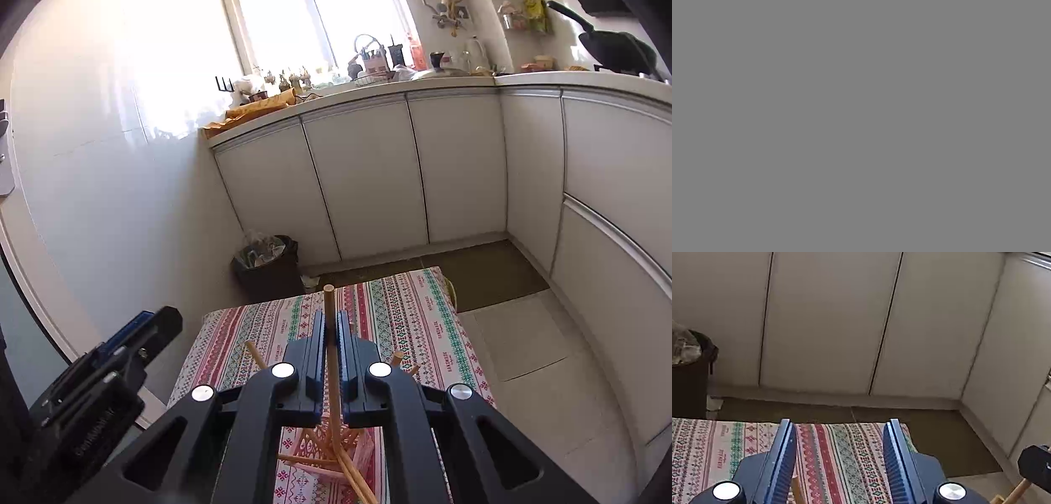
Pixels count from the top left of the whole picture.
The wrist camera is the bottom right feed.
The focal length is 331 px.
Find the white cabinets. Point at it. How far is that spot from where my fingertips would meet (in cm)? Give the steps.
Where the fingertips would meet: pixel (841, 435), depth ~ 13.1 cm
White cabinets: pixel (830, 299), depth ~ 103.9 cm
Ahead = object depth - fingertip depth = 103.9 - 13.1 = 90.8 cm
Right of the fingertips ~ -3.6 cm
Down from the fingertips ~ -19.4 cm
Distance = sqrt(ahead**2 + right**2 + down**2) = sqrt(90.8**2 + (-3.6)**2 + (-19.4)**2) = 92.9 cm
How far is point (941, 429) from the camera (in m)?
1.23
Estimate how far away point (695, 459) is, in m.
0.46
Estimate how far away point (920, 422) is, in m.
1.25
